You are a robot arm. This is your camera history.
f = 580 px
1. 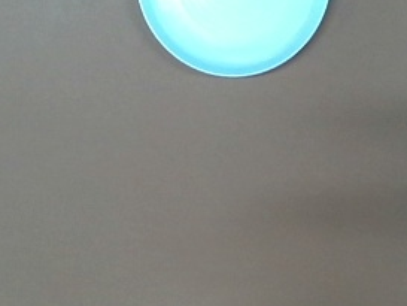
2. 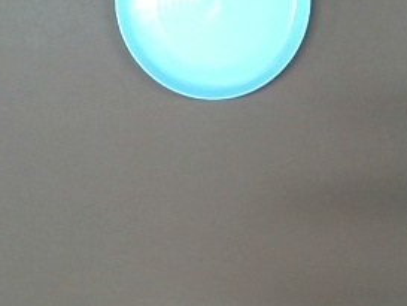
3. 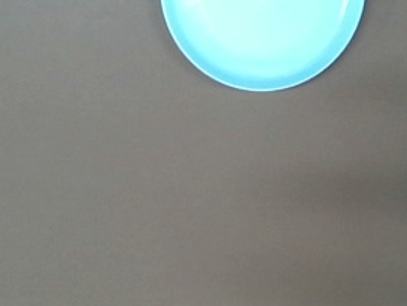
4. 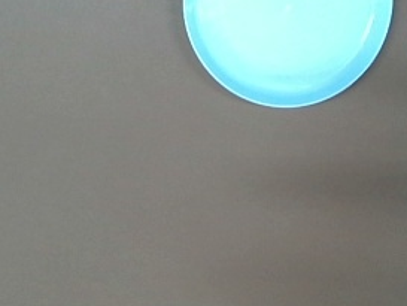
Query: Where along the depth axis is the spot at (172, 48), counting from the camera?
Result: 21.7 in
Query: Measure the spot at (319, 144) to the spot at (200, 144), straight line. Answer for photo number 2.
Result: 4.8 in
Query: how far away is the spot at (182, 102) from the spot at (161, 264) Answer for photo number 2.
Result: 7.0 in
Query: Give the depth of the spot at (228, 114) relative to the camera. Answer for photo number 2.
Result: 23.1 in
